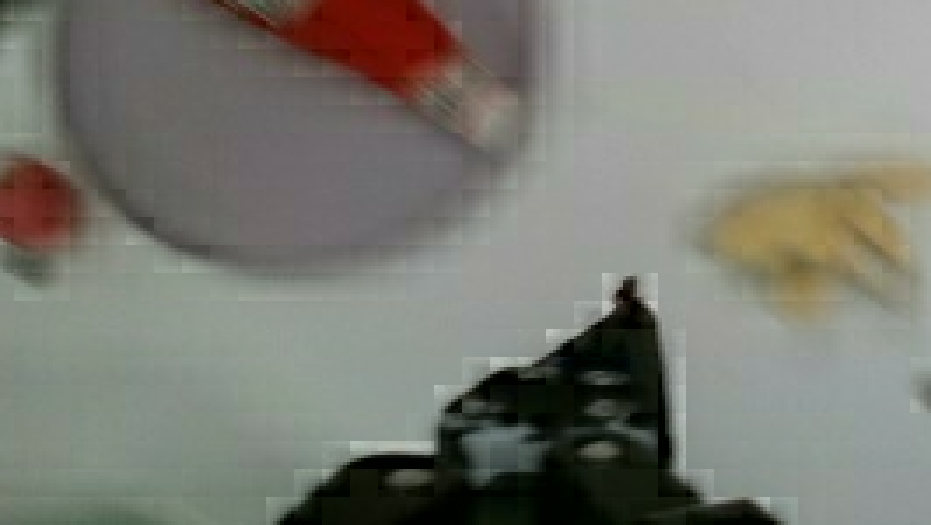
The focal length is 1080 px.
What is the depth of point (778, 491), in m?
0.590
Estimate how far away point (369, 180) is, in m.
0.593
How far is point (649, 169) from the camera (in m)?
0.595
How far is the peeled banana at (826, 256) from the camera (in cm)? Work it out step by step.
Physical size: about 7.7 cm
Edge pixels: (819, 174), (831, 313)
Size in the image = sqrt((831 - 819)^2 + (313 - 174)^2) = 140 px
Depth = focal length * physical size / size in the image = 1080 * 7.7 / 140 = 59.4 cm
